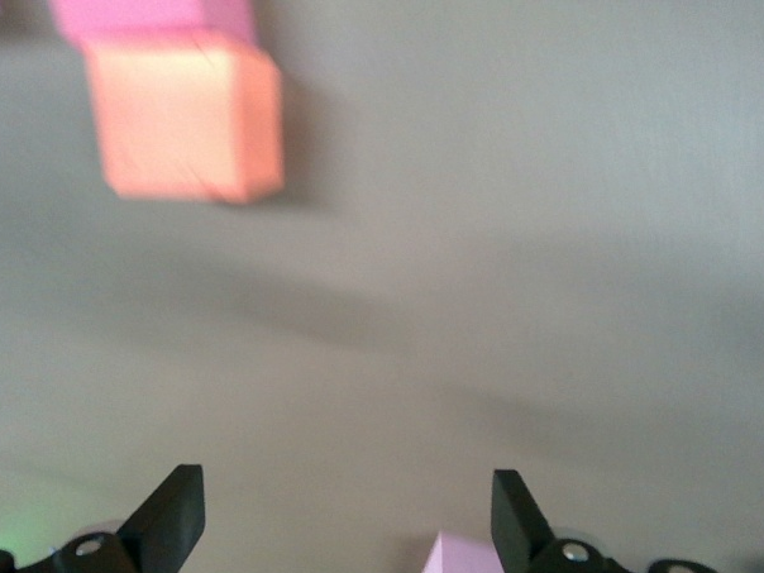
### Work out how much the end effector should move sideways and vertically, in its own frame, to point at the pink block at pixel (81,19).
10.8 cm left and 17.4 cm up

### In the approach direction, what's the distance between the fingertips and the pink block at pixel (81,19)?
4.5 cm

